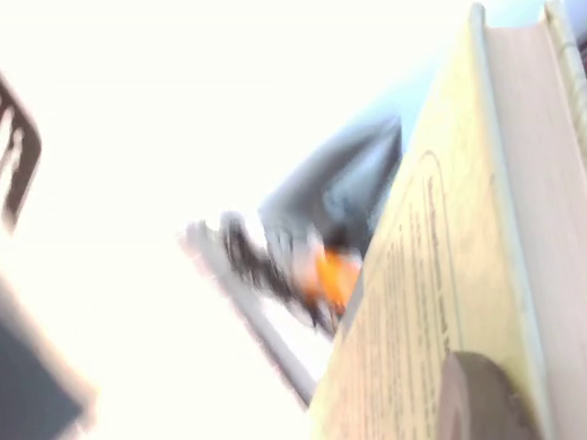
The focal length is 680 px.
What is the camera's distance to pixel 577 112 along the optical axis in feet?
0.411

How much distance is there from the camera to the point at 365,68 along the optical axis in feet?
2.497

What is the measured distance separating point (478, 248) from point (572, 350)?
1.03 inches

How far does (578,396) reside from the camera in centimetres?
9.5

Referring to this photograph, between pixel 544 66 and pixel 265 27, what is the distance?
1.714 ft

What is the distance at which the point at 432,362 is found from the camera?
0.462 feet

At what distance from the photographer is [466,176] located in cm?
12.9

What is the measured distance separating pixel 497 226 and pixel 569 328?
2.0 cm

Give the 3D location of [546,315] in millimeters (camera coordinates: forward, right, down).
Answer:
(101, 37, 14)

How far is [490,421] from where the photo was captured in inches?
3.36

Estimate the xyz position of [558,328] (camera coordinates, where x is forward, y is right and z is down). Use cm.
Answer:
(10.0, 3.8, 1.6)

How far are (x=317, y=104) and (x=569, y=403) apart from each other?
67.3 cm

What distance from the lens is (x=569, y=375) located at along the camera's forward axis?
0.097 m

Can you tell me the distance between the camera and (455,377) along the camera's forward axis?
99 millimetres

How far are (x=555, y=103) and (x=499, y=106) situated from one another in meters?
0.011

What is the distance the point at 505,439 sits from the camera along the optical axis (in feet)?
0.267

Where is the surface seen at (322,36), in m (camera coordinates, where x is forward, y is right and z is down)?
(0.685, 0.029, -0.184)
